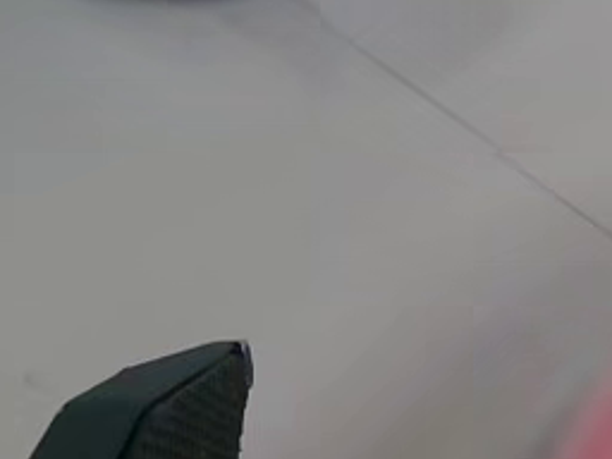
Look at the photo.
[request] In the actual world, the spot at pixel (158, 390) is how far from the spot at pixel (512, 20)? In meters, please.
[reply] 0.274 m
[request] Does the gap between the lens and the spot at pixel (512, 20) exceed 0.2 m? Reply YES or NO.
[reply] YES
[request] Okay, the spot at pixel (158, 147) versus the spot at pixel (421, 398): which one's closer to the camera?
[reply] the spot at pixel (421, 398)
